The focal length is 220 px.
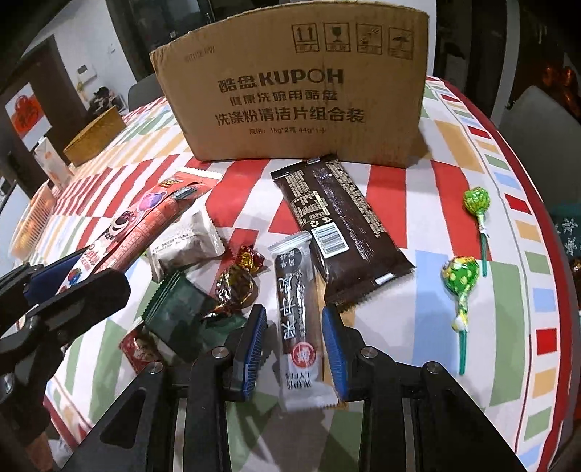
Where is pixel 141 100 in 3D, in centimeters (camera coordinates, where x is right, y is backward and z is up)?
(-64.9, -62.3, 63.8)

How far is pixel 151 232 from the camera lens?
8.9cm

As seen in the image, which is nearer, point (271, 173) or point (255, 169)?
point (271, 173)

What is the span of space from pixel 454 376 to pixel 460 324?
0.111 ft

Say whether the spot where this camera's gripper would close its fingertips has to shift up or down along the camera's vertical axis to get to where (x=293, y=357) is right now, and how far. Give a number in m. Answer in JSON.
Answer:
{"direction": "down", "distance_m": 0.021}

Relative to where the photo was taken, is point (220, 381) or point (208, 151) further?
point (208, 151)

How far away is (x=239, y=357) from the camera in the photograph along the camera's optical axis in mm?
76

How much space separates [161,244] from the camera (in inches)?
5.79

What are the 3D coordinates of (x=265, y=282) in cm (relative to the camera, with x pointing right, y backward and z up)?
(-1.9, -14.9, -2.2)

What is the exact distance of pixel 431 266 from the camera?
0.446 feet

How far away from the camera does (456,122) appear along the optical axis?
0.756 feet

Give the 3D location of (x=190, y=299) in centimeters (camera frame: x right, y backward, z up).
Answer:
(-7.2, -14.2, -3.4)

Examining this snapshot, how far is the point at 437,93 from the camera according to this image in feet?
0.974

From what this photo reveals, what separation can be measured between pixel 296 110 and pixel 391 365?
18.5cm

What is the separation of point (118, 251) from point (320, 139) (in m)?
0.176

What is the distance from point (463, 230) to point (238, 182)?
20.9cm

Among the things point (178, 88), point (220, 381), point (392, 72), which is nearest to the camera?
point (220, 381)

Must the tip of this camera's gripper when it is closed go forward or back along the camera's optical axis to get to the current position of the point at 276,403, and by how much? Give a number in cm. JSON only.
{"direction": "back", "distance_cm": 2.1}

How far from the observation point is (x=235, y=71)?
0.432 ft

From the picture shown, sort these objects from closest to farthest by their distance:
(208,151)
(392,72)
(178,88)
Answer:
(392,72)
(178,88)
(208,151)

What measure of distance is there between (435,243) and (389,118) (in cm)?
10.3

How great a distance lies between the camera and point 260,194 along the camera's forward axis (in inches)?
7.62

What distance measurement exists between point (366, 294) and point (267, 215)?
9.8cm

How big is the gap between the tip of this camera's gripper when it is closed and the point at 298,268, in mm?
26

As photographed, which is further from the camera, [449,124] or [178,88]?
[449,124]

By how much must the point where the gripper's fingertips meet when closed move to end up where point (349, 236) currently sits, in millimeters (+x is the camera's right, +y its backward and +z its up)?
(35, -12, 45)

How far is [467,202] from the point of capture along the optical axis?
0.473 ft
